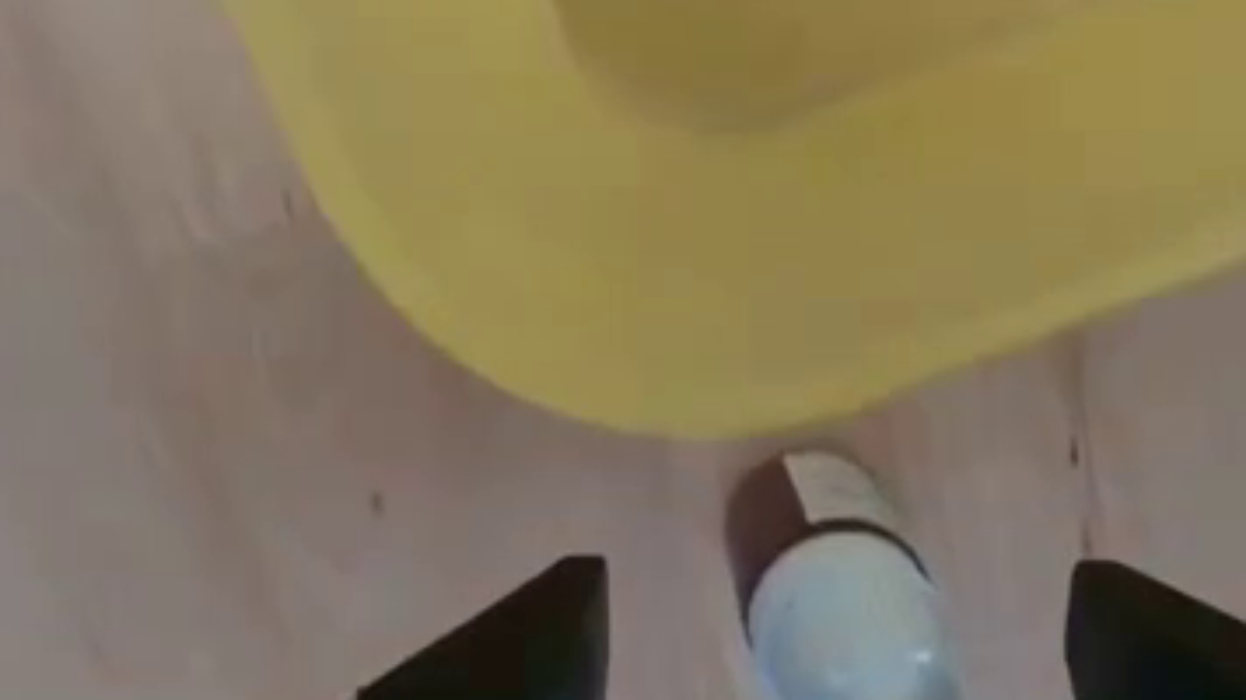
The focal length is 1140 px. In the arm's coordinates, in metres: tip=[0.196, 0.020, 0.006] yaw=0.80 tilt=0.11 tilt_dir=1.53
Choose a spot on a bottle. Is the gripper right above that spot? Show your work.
Bottle: at (848, 635)
Going straight down, the gripper lands at: (852, 610)
Offset right in the image: about -0.003 m
Offset up in the image: about 0.004 m
Image right, in the arm's axes = (cos(yaw), sin(yaw)) = (cos(0.80), sin(0.80)) = (0.697, 0.717)
Image up, in the arm's axes = (-sin(yaw), cos(yaw)) = (-0.717, 0.697)
Move = offset right * image right + offset up * image up = -0.003 * (0.697, 0.717) + 0.004 * (-0.717, 0.697) = (-0.005, 0.001) m
Goal = tip + move = (0.196, 0.020) + (-0.005, 0.001) = (0.191, 0.021) m
Distance to move = sqrt((-0.005)^2 + 0.001^2) = 0.005 m
Lined up (within 0.02 m)? 0.005 < 0.02, so yes
